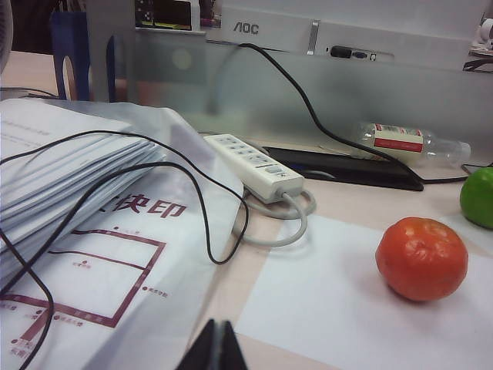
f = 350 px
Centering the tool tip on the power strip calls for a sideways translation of 0.025 m to the right.
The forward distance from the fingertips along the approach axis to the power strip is 0.325 m.
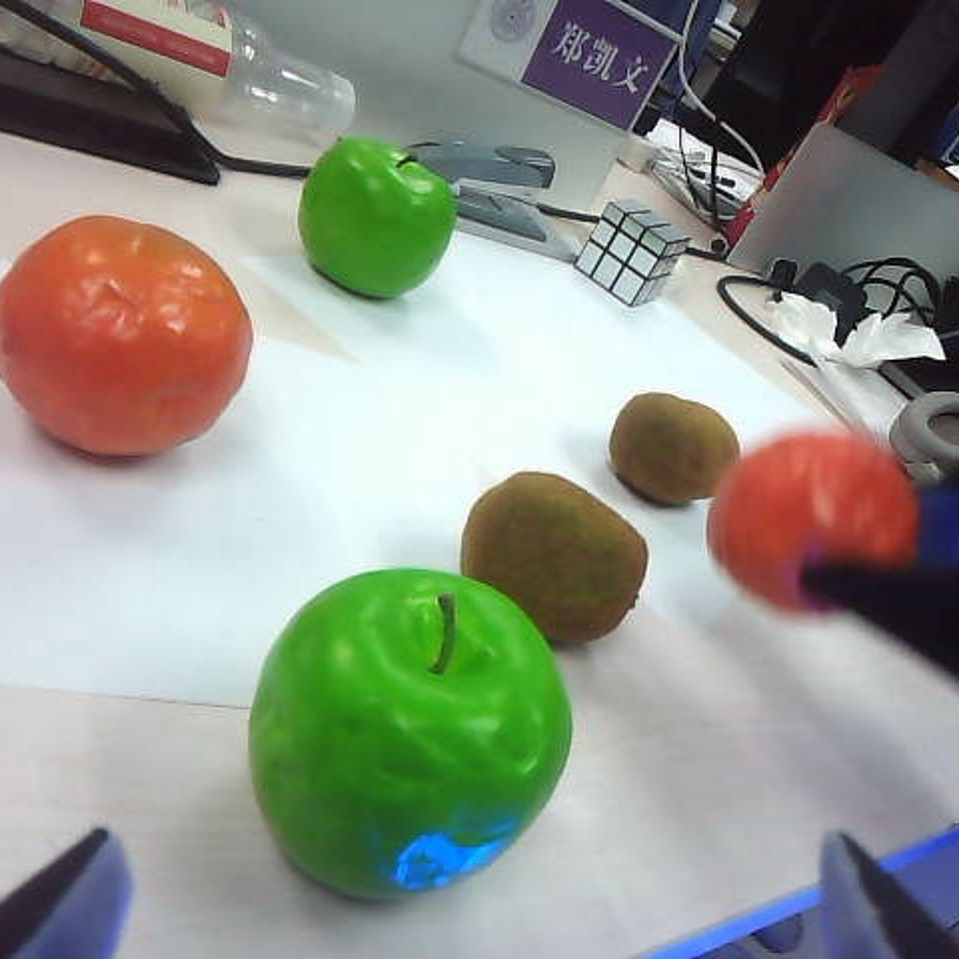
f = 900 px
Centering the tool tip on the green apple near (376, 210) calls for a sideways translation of 0.086 m to the left.
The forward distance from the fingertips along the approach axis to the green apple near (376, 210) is 0.403 m.
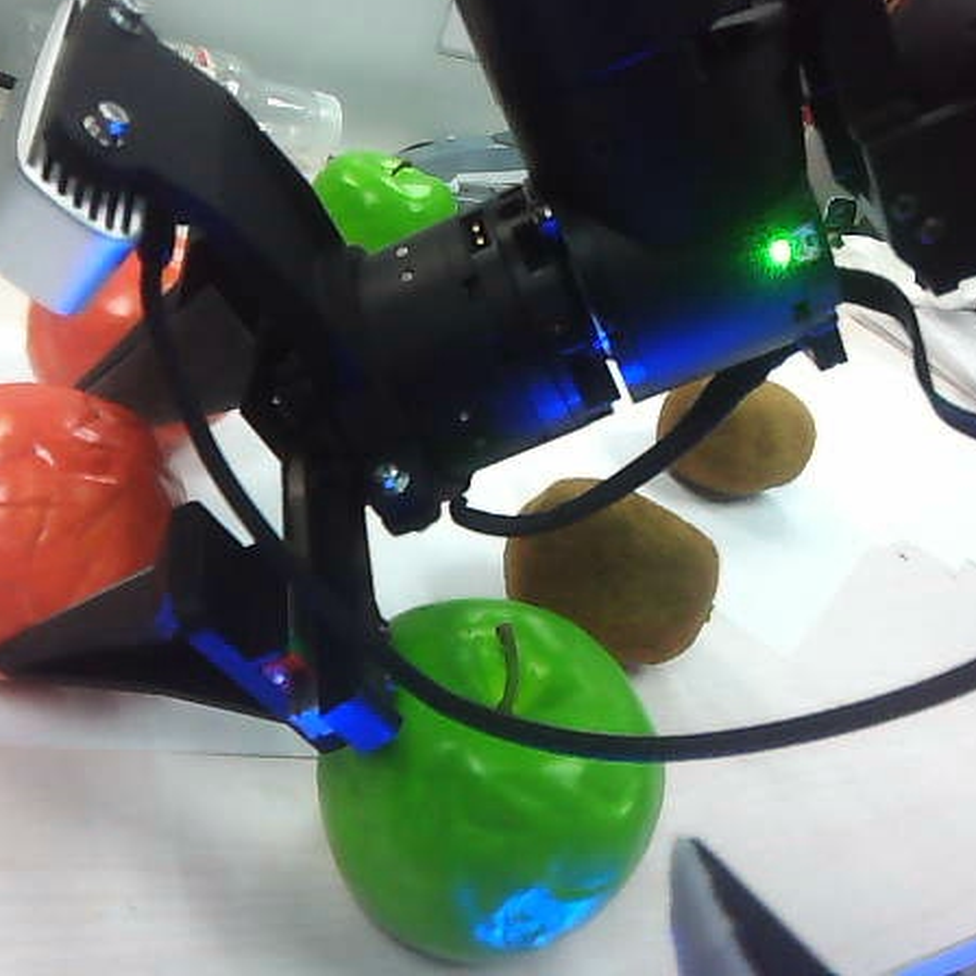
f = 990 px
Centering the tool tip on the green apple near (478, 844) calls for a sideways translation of 0.028 m to the right.
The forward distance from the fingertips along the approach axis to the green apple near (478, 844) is 0.074 m.
